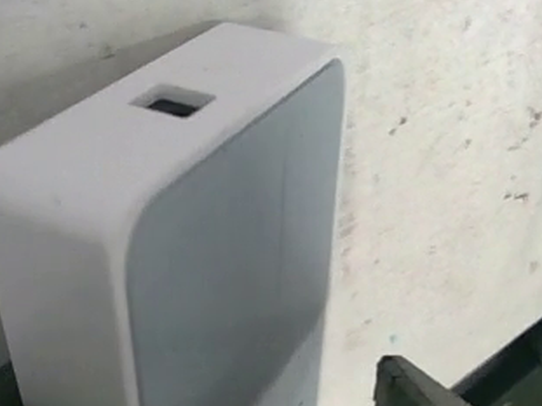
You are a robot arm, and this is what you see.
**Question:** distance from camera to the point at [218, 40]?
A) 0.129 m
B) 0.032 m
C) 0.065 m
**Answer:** A

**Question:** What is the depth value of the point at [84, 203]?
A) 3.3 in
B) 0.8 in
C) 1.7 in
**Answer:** A

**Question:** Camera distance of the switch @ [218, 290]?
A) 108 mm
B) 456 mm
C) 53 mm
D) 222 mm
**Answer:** A

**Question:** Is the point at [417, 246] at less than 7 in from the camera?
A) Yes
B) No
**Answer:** B

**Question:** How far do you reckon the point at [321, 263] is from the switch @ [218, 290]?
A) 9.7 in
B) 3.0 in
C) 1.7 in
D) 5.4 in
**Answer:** C

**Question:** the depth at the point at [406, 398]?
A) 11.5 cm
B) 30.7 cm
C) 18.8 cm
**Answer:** A

